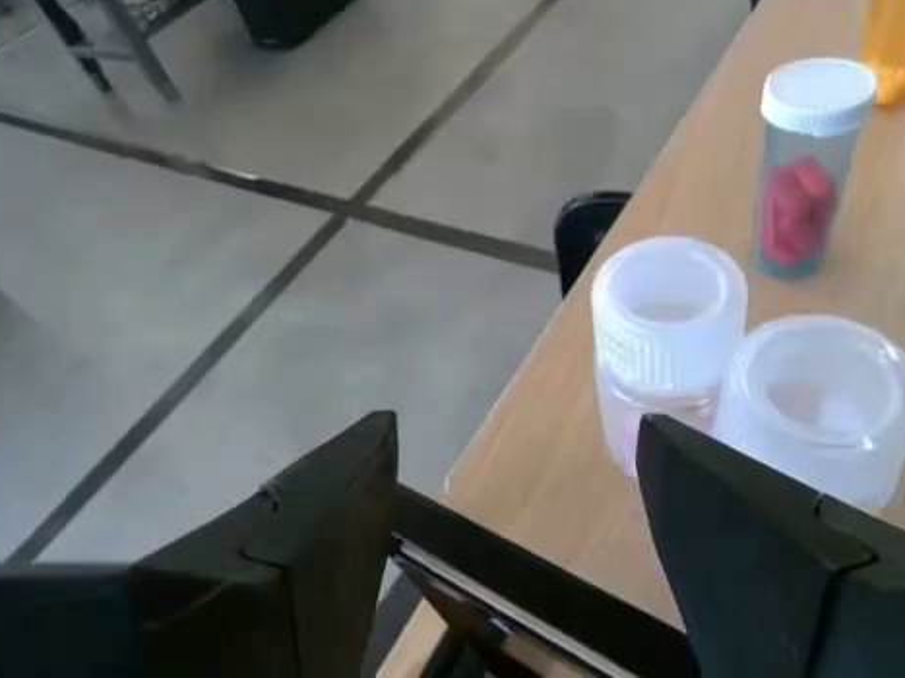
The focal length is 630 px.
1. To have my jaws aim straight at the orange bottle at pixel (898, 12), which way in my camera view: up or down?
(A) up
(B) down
(A)
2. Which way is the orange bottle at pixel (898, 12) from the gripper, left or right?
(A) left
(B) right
(B)
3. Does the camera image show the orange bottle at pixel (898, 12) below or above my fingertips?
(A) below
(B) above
(B)
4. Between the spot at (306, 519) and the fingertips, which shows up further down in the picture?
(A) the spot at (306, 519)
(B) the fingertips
(A)
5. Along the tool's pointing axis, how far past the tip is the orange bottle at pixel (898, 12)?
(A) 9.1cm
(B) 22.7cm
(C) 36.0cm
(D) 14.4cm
(D)
